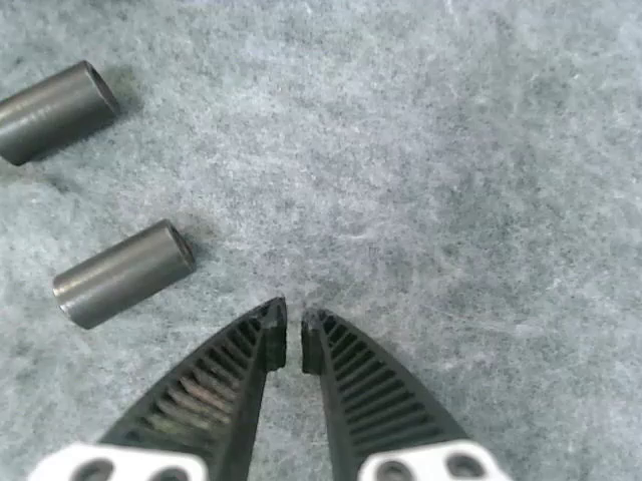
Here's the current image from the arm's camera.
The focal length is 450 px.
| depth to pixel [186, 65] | 148 millimetres |
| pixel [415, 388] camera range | 93 millimetres |
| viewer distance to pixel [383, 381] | 99 millimetres |
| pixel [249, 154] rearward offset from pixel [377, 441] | 64 millimetres |
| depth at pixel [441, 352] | 140 millimetres |
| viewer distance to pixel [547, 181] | 151 millimetres |
